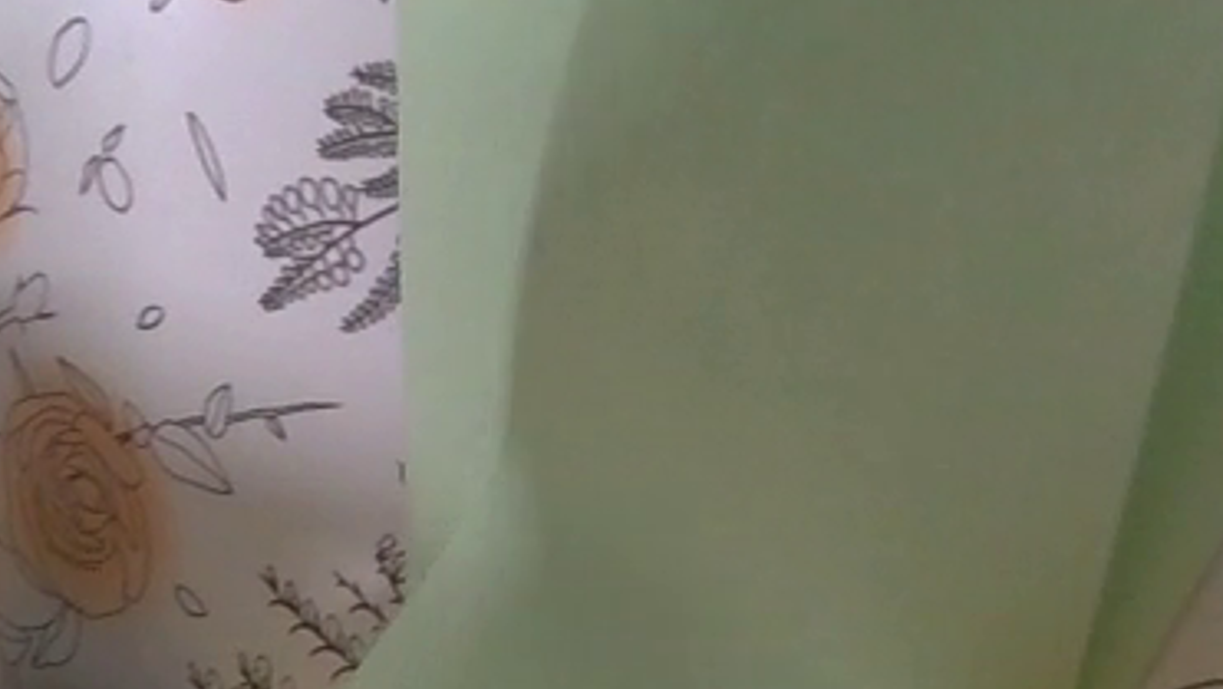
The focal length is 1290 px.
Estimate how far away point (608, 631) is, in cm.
9.8
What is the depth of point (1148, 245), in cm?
7.3
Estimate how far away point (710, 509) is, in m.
0.091
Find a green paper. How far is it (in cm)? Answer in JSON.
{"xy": [881, 143], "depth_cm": 7.9}
